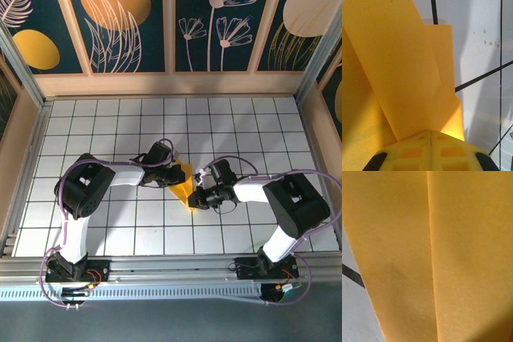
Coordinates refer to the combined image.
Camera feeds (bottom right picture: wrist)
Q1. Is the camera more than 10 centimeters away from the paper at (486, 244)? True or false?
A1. false

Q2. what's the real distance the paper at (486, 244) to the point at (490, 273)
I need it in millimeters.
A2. I get 6 millimeters.

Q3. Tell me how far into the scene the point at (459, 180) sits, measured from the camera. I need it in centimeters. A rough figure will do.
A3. It's about 7 centimeters away.

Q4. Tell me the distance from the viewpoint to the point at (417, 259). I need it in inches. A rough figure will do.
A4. Roughly 3 inches.

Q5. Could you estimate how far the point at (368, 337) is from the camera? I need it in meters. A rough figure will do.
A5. Looks like 0.11 meters.

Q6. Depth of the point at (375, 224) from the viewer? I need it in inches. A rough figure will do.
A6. Somewhere near 4 inches.

